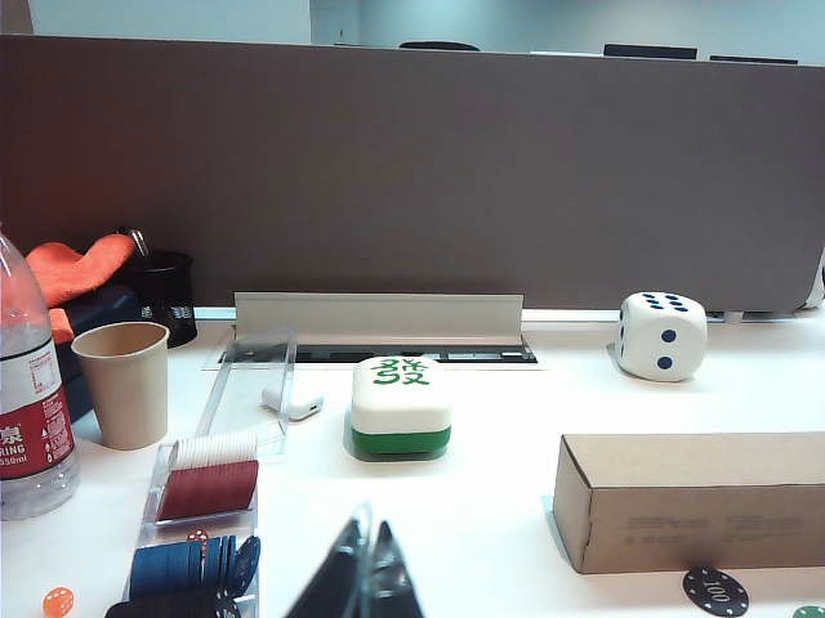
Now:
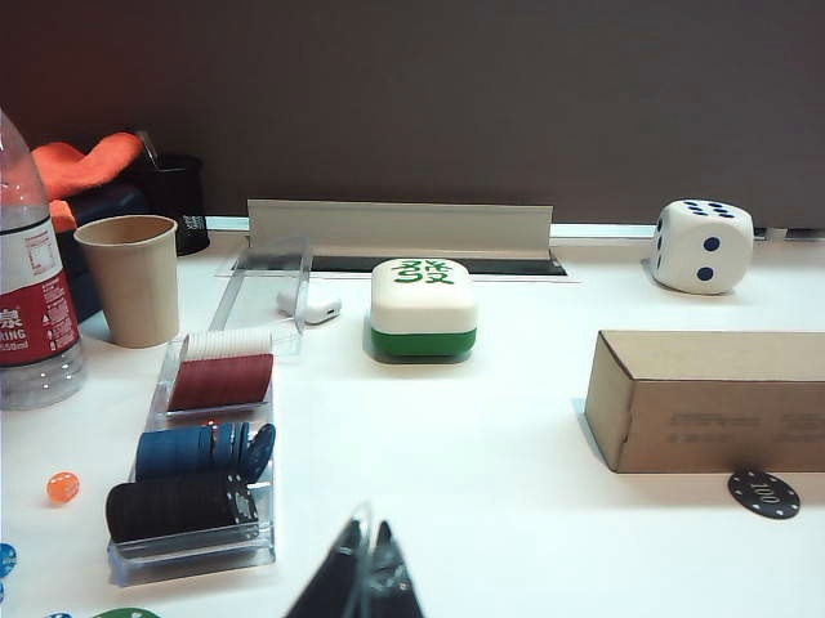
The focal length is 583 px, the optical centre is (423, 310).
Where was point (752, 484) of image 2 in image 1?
[705, 583]
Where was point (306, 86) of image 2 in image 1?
[291, 189]
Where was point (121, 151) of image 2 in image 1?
[115, 253]
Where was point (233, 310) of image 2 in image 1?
[220, 407]
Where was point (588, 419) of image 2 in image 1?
[555, 518]
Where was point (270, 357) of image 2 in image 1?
[255, 463]
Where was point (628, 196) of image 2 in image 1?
[593, 284]
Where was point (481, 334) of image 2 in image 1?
[456, 428]
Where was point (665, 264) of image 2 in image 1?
[628, 353]
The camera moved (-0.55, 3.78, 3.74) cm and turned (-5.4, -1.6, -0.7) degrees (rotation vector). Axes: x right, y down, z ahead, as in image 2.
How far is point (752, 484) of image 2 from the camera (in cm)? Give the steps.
Same point in image 1: (705, 583)
Lens distortion: small
Without the rotation = (705, 583) rotated by (5.4, 1.6, 0.7) degrees = (711, 525)
Parallax in x = 711 - 752 = -41 px
Pixels from centre = 711 - 423 = 288 px
Depth = (focal length * move right - pixels from centre * move ahead) / parallax = (583 * (-0.55) - 288 * 3.74) / (-41) = (-320.65 - 1077.12) / (-41) = -1397.77 / (-41) = 34.1 cm
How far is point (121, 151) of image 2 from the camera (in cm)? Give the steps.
Same point in image 1: (115, 253)
Lens distortion: small
Without the rotation = (115, 253) rotated by (5.4, 1.6, 0.7) degrees = (132, 194)
Parallax in y = 194 - 151 = 43 px
Pixels from centre = 194 - 310 = -116 px
Depth = (focal length * move down - pixels from centre * move ahead) / parallax = (583 * 3.78 - (-116) * 3.74) / 43 = (2203.74 - (-433.84)) / 43 = 2637.58 / 43 = 61.3 cm
